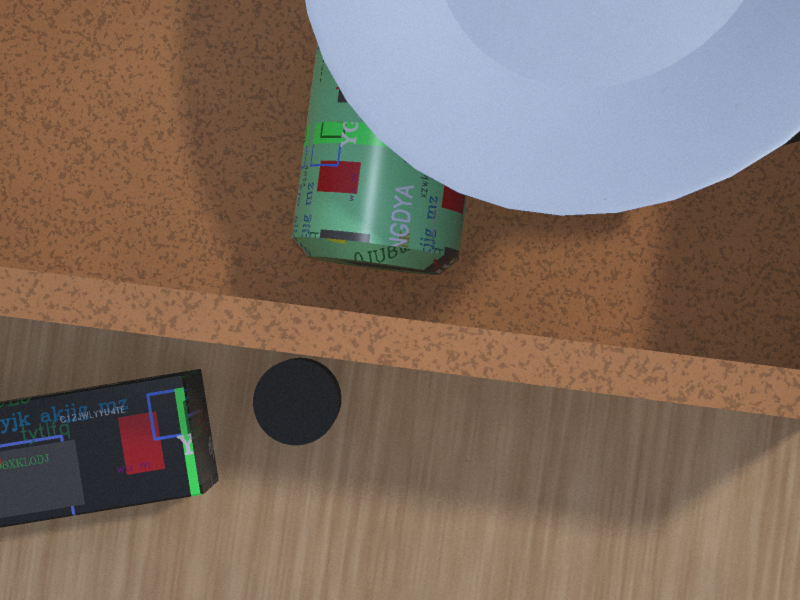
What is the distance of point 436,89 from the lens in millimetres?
334

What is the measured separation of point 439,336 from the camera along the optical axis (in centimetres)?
30.1

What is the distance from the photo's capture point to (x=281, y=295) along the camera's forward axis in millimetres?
418

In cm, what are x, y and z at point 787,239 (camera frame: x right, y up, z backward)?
(15.3, 2.4, -41.9)

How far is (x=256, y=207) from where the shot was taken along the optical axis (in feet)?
1.373

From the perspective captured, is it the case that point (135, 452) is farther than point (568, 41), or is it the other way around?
point (135, 452)

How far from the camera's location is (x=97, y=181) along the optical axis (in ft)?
1.374

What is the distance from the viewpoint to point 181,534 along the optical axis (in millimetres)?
419

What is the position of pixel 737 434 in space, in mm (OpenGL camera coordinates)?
(134, -53, -420)

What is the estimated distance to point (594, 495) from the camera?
1.377ft

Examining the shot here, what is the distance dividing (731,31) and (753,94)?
2.3cm

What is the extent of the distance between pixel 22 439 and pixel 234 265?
10.2 centimetres

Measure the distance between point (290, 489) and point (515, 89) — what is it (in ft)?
0.605

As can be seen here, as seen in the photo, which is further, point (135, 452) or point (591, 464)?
point (591, 464)

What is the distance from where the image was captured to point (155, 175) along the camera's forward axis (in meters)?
0.419

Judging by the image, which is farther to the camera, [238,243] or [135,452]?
[238,243]

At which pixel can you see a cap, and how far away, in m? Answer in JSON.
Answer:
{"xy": [297, 401], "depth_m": 0.401}

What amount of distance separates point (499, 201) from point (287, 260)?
127 millimetres
